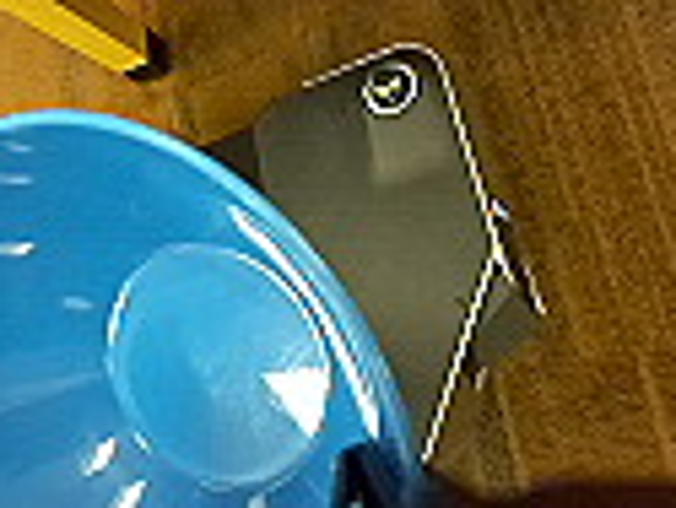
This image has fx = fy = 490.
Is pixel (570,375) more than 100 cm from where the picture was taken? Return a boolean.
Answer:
False
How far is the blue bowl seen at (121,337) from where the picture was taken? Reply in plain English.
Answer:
The depth is 19.1 cm.
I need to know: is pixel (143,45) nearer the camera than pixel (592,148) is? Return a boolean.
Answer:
False
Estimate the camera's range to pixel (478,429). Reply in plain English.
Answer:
About 77.3 cm.
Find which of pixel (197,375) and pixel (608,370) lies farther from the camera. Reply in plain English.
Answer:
It would be pixel (608,370).
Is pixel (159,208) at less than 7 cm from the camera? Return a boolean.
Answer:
False
